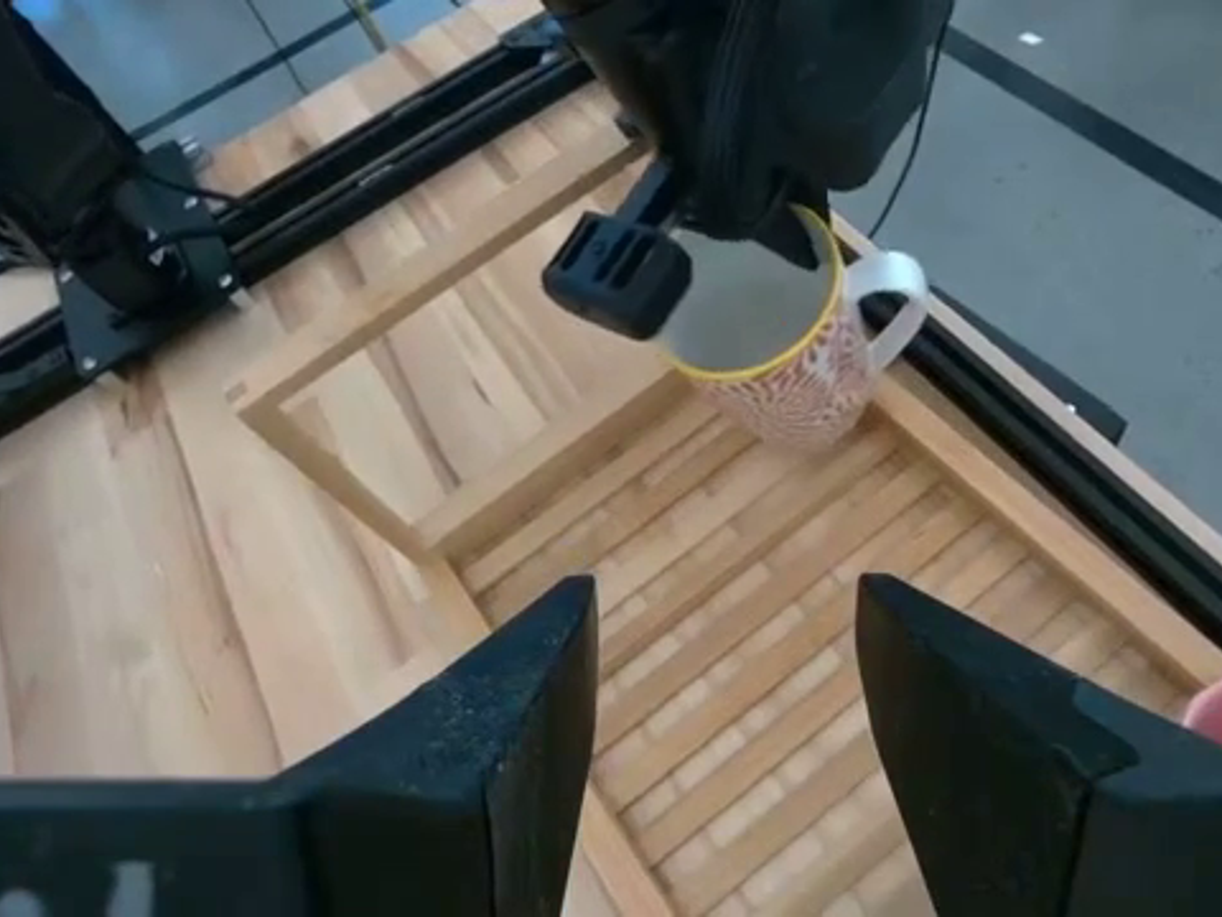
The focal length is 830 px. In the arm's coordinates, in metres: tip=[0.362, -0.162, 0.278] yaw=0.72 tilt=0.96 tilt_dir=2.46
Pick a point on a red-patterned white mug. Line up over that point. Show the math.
Red-patterned white mug: at (777, 345)
Where the gripper would land: (837, 867)
Error right in the picture: about 0.000 m
Error up in the picture: about 0.178 m
Picture right, in the arm's axes = (cos(yaw), sin(yaw)) = (cos(0.72), sin(0.72)) = (0.752, 0.659)
Picture up, in the arm's axes = (-sin(yaw), cos(yaw)) = (-0.659, 0.752)
Move = error right * picture right + error up * picture up = 0.000 * (0.752, 0.659) + 0.178 * (-0.659, 0.752) = (-0.117, 0.134) m
Target = tip + move = (0.362, -0.162) + (-0.117, 0.134) = (0.245, -0.028) m
Length of the move = sqrt((-0.117)^2 + 0.134^2) = 0.178 m
Already lined up (within 0.02 m)? 0.178 >= 0.02, so no
